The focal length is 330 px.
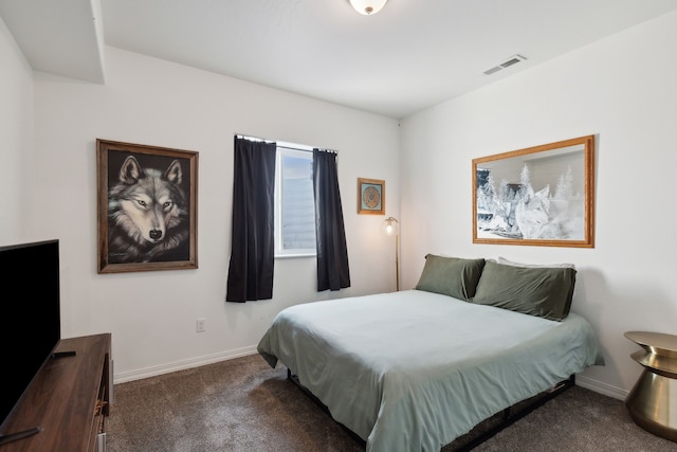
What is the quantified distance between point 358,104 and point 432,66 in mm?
1090

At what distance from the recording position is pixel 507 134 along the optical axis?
316cm

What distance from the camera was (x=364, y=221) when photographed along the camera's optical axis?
404 cm

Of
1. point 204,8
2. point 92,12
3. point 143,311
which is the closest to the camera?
point 92,12

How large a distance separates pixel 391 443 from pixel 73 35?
278 centimetres

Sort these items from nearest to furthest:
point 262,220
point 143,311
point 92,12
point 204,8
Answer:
point 92,12 → point 204,8 → point 143,311 → point 262,220

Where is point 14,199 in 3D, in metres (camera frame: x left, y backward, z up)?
(1.93, -1.95, 0.16)

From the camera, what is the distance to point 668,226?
2203 millimetres

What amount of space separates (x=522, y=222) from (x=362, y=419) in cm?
235

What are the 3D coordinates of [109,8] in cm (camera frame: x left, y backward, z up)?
(150, -214, 142)

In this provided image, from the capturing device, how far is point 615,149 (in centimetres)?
245

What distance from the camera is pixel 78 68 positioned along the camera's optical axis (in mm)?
2314

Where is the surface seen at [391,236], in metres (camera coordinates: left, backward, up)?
(-0.70, -4.29, -0.14)

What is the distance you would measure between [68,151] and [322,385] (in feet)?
8.15

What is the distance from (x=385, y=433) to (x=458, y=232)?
2.59 m

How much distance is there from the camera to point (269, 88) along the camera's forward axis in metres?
3.33

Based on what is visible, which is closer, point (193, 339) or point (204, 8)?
point (204, 8)

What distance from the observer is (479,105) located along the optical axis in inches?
133

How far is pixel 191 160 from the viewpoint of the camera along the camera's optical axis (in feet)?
9.52

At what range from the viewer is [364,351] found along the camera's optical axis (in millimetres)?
1768

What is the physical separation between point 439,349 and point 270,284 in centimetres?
195

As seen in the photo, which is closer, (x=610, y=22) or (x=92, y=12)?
(x=92, y=12)

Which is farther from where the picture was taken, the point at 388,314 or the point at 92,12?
the point at 388,314
